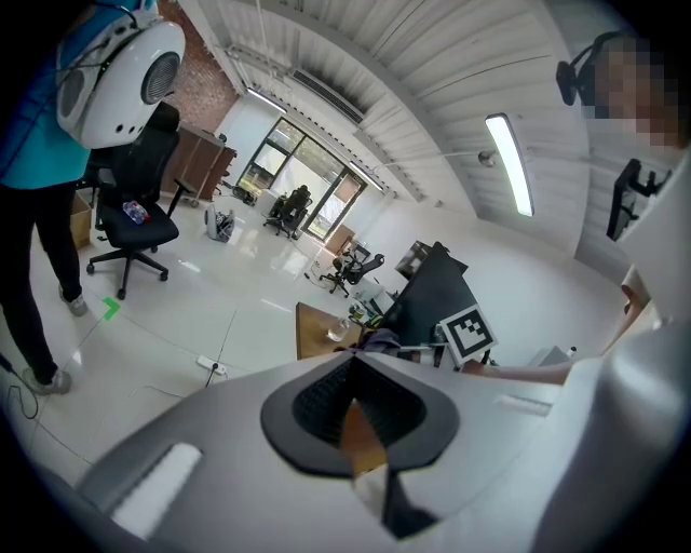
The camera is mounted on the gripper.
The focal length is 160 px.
Which is farther from the spot the photo was taken from, point (295, 137) or the monitor at (432, 298)?
Point (295, 137).
Looking at this photo, is point (459, 256) farther from the camera than point (219, 332)?
Yes.
Depth to point (347, 300), please.
About 2.91 meters.
Tell me if point (446, 146) is farther away than point (437, 172).
No.
What's the camera depth reading for point (271, 237)?
About 3.11 meters.
